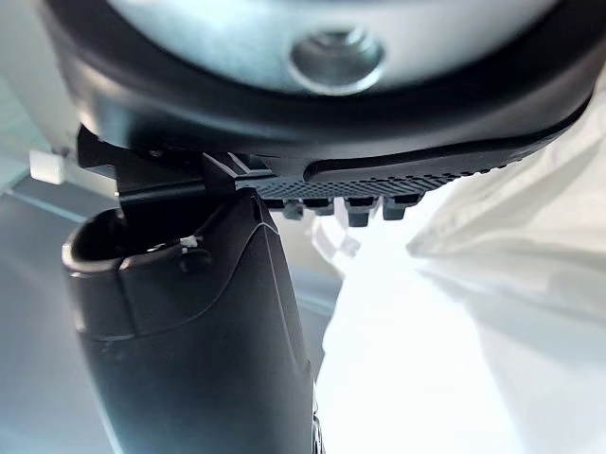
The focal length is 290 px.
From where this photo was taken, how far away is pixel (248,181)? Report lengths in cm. I'd estimate 8.6 centimeters.
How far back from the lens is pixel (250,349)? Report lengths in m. Maybe 0.063 meters.
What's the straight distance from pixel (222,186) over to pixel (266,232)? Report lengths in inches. roughly 0.6 inches
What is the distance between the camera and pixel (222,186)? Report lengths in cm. I'd estimate 6.9 centimeters.
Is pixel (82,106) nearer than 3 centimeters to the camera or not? No.
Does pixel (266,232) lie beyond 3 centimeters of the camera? Yes.
